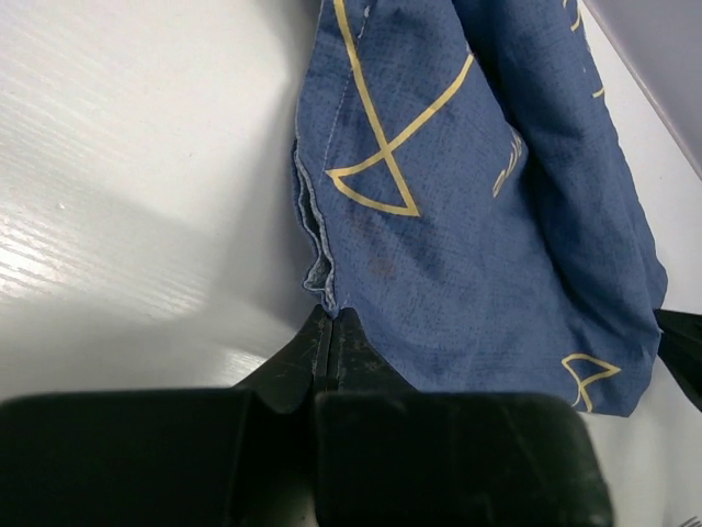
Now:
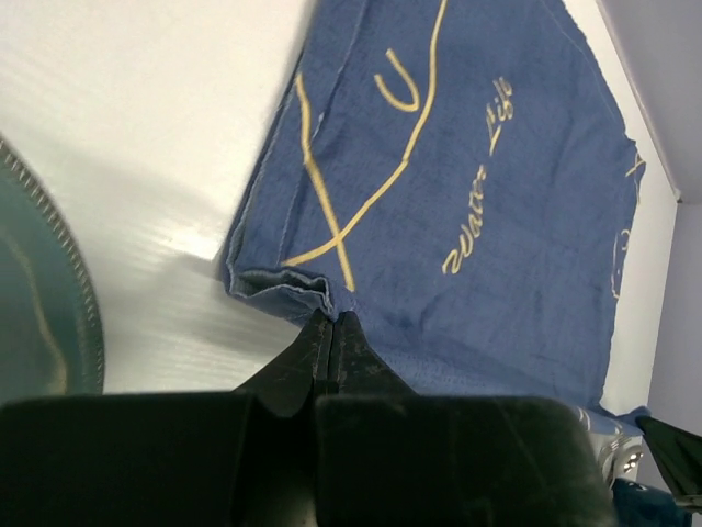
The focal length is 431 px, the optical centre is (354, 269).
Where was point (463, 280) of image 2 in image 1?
hidden
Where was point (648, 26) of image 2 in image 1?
[618, 16]
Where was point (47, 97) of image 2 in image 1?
out of view
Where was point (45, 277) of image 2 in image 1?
out of view
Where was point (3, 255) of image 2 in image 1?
out of view
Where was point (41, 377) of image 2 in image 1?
out of view
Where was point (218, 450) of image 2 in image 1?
on the gripper
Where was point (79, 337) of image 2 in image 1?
out of view
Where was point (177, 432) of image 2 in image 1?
on the gripper
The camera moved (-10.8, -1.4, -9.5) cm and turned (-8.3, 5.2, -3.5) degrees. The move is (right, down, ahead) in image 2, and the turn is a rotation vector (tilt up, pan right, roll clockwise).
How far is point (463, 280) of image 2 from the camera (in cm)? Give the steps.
In image 1: hidden, so can't triangulate
Estimated depth ≈ 29.3 cm
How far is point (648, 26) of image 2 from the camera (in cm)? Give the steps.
In image 1: (618, 16)
Lens distortion: small
With the camera's turn undone = (618, 16) rotated by (8.3, -5.2, 3.5) degrees = (606, -42)
Disparity in y = -42 - 26 = -68 px
Pixels from centre = -42 - 269 = -311 px
Depth = (focal length × move down - pixels from centre × move ahead) / disparity = (431 × (-1.4) - (-311) × (-9.5)) / (-68) = (-603.4 - 2954.5) / (-68) = -3557.9 / (-68) = 52.3 cm
